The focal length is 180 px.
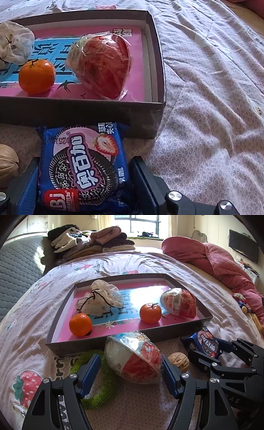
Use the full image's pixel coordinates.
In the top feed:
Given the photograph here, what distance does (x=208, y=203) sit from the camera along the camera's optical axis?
4.15 inches

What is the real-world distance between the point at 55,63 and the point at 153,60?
0.117 meters

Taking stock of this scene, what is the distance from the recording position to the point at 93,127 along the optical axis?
114mm

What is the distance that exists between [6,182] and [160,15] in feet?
1.236

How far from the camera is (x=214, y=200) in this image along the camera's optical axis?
0.106m

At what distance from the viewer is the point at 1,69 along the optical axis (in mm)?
198

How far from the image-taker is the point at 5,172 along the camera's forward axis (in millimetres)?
92

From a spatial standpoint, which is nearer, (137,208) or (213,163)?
(137,208)

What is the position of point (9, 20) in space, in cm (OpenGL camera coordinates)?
(-28.5, 22.2, -33.5)

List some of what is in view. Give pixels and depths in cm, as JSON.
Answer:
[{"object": "blue cookie packet", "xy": [87, 167], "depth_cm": 9.7}]

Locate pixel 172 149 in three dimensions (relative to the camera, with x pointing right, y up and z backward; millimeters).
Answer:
(32, -31, -135)

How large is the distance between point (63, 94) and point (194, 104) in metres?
0.125

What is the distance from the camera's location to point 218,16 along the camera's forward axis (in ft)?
1.250

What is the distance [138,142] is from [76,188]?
64mm

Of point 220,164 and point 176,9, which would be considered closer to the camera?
point 220,164

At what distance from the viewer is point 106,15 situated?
284 mm

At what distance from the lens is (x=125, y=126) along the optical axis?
12.9cm

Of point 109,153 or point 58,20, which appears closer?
point 109,153
